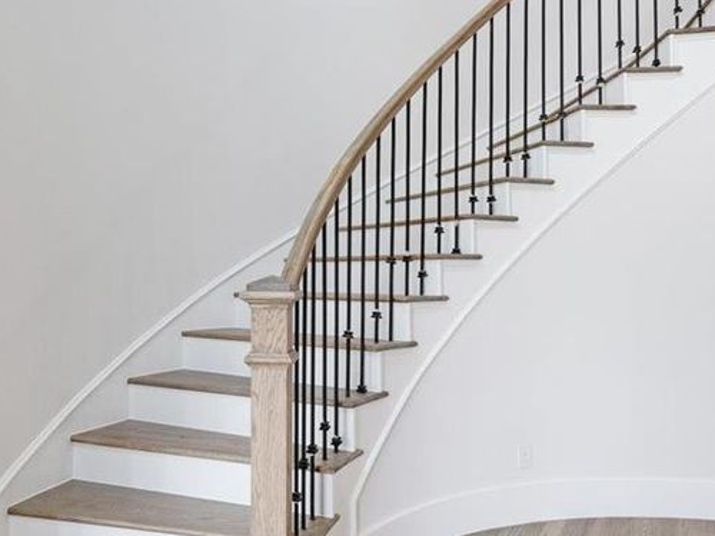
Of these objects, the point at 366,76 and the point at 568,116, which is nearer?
the point at 568,116

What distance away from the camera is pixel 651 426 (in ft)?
11.7

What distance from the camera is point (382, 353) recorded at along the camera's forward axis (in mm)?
2851

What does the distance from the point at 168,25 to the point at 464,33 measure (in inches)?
53.1

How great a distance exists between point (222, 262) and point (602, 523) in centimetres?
220

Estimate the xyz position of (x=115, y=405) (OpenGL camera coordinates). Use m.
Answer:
(-1.03, -0.58, -2.96)

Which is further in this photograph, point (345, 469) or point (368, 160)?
point (368, 160)

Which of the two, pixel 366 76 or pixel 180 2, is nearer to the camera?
pixel 180 2

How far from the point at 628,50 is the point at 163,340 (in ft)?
11.4

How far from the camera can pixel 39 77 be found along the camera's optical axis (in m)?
2.58

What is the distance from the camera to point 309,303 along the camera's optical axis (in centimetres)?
334

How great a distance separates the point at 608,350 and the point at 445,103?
1991mm

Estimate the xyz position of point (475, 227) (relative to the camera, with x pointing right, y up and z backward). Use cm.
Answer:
(52, 18, -331)

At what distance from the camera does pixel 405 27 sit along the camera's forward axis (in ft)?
15.3

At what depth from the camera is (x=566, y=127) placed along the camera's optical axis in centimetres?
473

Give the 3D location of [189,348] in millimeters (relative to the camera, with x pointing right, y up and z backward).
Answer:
(-802, -382, -3378)

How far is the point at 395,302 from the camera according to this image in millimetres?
3019

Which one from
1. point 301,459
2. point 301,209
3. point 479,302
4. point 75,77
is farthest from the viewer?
point 301,209

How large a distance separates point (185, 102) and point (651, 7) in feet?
10.1

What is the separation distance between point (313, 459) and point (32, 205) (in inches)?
53.5

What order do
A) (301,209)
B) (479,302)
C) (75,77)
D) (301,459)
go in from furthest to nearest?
1. (301,209)
2. (479,302)
3. (75,77)
4. (301,459)

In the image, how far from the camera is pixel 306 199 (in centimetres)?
422

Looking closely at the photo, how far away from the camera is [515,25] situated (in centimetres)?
483
